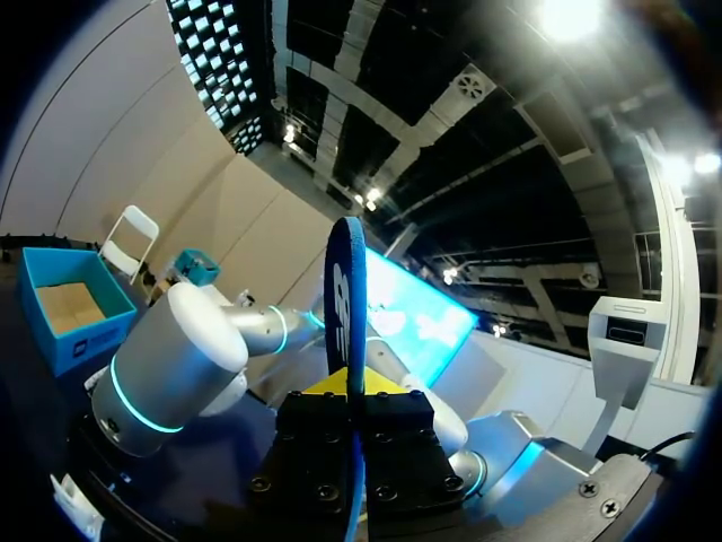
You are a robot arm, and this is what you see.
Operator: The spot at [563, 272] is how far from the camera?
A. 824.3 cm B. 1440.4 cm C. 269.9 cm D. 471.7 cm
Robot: D
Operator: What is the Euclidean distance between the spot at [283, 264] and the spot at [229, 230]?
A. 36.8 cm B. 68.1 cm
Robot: B
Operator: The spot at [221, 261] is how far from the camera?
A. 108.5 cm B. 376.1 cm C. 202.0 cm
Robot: C
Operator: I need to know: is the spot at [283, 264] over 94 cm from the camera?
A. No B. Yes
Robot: B
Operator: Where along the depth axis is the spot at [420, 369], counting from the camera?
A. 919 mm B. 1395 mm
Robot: B
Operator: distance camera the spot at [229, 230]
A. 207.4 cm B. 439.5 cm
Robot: A
